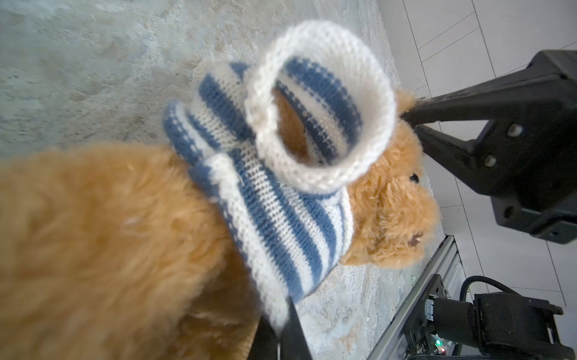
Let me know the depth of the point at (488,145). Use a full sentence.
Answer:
Measured from the camera, the point at (488,145) is 12.8 centimetres away.
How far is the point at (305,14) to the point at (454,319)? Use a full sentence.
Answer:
The point at (305,14) and the point at (454,319) are 53.1 centimetres apart.
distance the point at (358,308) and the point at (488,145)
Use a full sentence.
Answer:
Measured point to point, the point at (358,308) and the point at (488,145) are 22.9 centimetres apart.
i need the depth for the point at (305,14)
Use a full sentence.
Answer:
The range from the camera to the point at (305,14) is 32.8 centimetres.
